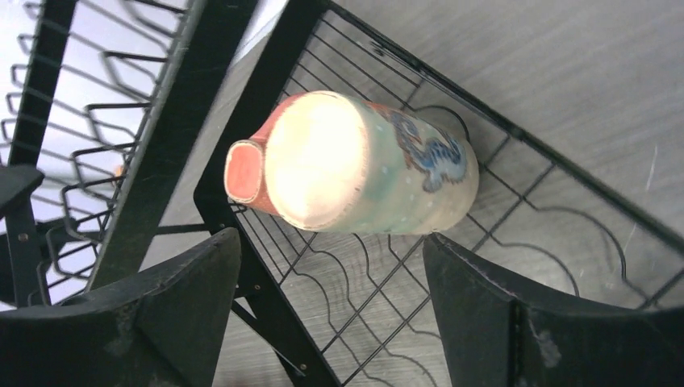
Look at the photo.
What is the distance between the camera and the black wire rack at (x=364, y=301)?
approximately 0.343 metres

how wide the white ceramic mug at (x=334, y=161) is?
approximately 0.068 metres

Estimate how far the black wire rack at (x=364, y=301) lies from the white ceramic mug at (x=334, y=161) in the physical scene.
approximately 0.215 metres

